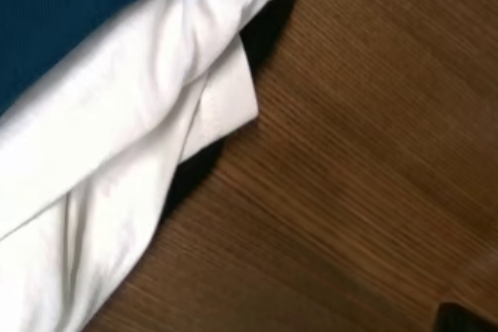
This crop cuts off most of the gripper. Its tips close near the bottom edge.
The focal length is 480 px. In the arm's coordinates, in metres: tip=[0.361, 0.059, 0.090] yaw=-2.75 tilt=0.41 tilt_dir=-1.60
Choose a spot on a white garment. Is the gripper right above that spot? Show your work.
White garment: pixel (18, 242)
Spot straight below the gripper: (160, 227)
Gap right in the image ≈ -0.049 m
Gap up in the image ≈ -0.001 m
Image right, in the arm's axes = (cos(yaw), sin(yaw)) = (cos(-2.75), sin(-2.75)) = (-0.924, -0.382)
Image up, in the arm's axes = (-sin(yaw), cos(yaw)) = (0.382, -0.924)
Move = gap right × image right + gap up × image up = -0.049 × (-0.924, -0.382) + (-0.001) × (0.382, -0.924) = (0.045, 0.020) m
New position = tip + move = (0.361, 0.059) + (0.045, 0.020) = (0.406, 0.079) m
Distance to move = √(0.045² + 0.020²) = 0.049 m
Lined up (within 0.02 m)? 0.049 ≥ 0.02, so no
